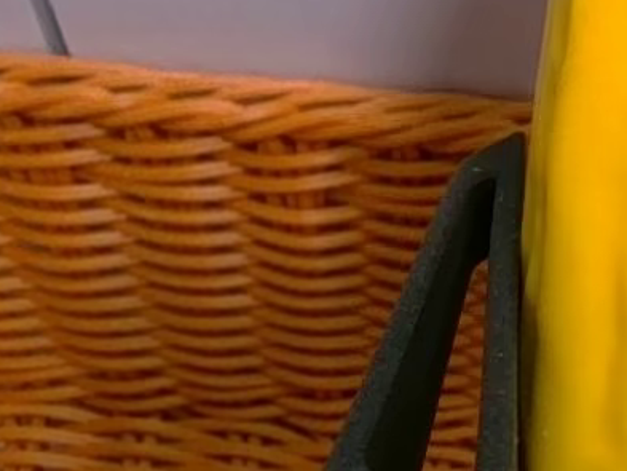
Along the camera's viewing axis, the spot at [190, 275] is 0.225 m out.
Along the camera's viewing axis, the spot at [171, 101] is 0.202 m out.
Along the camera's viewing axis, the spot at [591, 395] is 0.096 m out.
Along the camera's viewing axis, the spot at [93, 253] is 0.226 m out.
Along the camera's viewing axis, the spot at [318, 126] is 0.196 m out.
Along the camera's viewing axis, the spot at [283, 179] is 0.204 m out.
